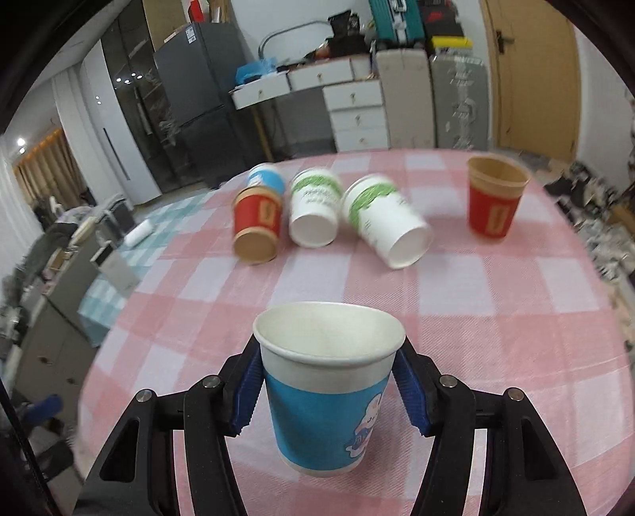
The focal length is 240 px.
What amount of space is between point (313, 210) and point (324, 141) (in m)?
2.065

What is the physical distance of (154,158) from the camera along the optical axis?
6.074 ft

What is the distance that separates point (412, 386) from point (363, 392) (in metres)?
0.019

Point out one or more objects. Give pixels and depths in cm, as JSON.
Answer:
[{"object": "pink checked table", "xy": [496, 318], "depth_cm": 18.0}, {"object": "blue paper cup", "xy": [328, 401], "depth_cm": 8.3}]

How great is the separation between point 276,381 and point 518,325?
208 millimetres

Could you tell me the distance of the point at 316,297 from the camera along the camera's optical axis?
0.800ft

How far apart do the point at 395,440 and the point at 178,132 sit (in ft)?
8.180

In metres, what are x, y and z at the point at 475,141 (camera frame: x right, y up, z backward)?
(0.915, 0.832, -1.148)

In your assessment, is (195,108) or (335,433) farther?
(195,108)

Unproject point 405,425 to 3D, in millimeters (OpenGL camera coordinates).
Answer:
(55, -108, -144)

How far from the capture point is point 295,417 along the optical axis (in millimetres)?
89

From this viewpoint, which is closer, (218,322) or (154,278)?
(218,322)

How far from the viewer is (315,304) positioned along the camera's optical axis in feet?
0.447

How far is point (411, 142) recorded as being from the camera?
1334 millimetres

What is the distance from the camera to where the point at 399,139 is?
53.01 inches

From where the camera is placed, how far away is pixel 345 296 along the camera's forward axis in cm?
23.7

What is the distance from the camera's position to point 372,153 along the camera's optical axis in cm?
48.7

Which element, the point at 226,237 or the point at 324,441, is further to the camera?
the point at 226,237
